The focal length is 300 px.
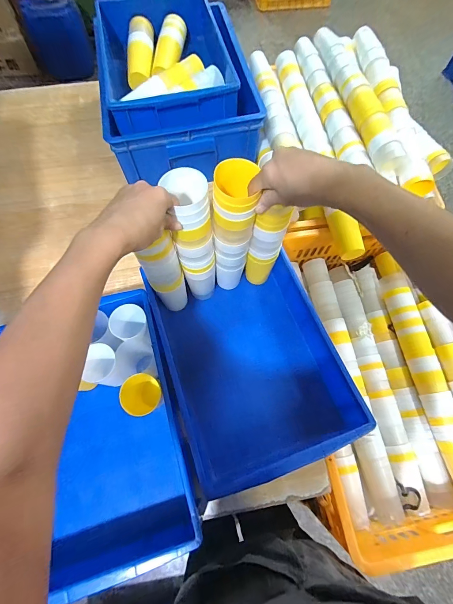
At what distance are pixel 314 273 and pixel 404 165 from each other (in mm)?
315

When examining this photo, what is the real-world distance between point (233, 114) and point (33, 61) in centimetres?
224.5

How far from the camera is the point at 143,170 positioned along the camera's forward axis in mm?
680

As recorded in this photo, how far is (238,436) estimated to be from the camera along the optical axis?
0.54 meters

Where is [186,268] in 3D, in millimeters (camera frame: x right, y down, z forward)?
(-71, -59, 518)

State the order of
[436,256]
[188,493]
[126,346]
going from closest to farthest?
1. [436,256]
2. [188,493]
3. [126,346]

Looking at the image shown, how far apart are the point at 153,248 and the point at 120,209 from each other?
12.2cm

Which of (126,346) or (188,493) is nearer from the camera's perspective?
(188,493)

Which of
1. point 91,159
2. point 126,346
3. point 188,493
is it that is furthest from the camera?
point 91,159

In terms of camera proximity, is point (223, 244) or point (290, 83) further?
point (290, 83)

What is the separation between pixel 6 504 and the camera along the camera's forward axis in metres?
0.17

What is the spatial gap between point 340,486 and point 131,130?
801 mm

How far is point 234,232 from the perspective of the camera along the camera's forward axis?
1.475 feet

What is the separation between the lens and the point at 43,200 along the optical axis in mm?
741

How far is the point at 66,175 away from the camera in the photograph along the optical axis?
786 millimetres

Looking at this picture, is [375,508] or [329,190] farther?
[375,508]

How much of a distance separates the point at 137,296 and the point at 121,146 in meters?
0.34

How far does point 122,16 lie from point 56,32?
1564mm

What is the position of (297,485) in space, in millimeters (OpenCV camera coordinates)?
(124, 322, 517)

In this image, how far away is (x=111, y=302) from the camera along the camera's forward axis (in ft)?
1.72

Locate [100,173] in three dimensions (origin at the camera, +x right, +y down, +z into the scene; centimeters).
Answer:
(-33.8, -34.4, 79.4)

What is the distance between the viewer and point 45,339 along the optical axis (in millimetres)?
214

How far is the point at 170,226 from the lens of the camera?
0.39 meters
